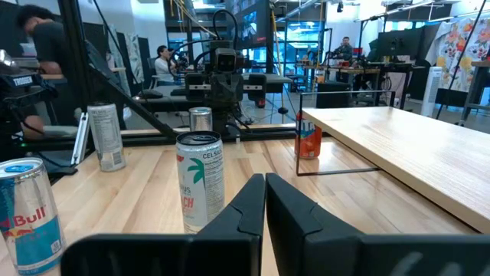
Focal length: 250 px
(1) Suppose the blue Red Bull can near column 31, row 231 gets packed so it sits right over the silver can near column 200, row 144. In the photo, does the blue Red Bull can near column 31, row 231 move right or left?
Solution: right
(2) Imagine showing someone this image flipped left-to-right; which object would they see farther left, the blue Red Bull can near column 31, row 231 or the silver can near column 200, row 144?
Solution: the silver can
